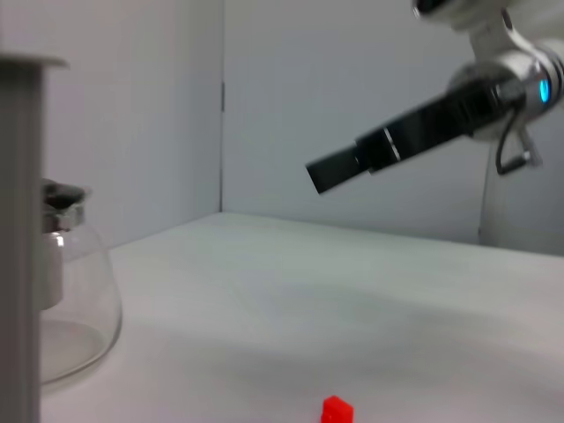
Is the spot at (278, 44) nearer than 100 centimetres to the camera or not? Answer yes or no.
Answer:
yes
Estimate the camera's range to the spot at (515, 367). No need to be exact. Answer in a sentence.
Answer:
That's 39 centimetres.
From the camera, how far is the spot at (71, 169)? No need to be exact. Tell me briefly.
Answer:
57 centimetres from the camera.
please estimate depth for the spot at (206, 262)
No need to be exact. Answer in a sentence.
Answer:
It's 60 centimetres away.
Please tell me the depth of the spot at (149, 138) as seen from the camera. No need to be exact. Tell me briefly.
Answer:
About 68 centimetres.
From where this photo was taken, how far away is the spot at (93, 78)? No need to be exact. Tell me briefly.
Answer:
Around 58 centimetres.
